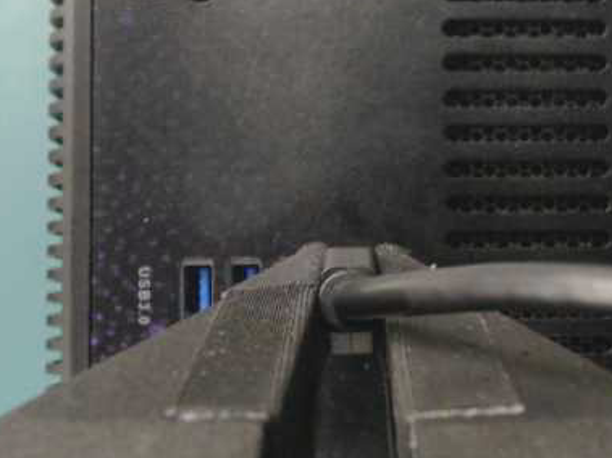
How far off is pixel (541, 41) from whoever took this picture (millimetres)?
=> 197 mm
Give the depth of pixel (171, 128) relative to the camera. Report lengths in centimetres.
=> 19.5 cm
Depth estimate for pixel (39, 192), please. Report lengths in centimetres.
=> 43.0 cm
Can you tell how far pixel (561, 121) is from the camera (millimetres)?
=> 195 mm
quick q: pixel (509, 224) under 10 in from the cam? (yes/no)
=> Yes
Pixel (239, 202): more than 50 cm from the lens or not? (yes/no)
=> No
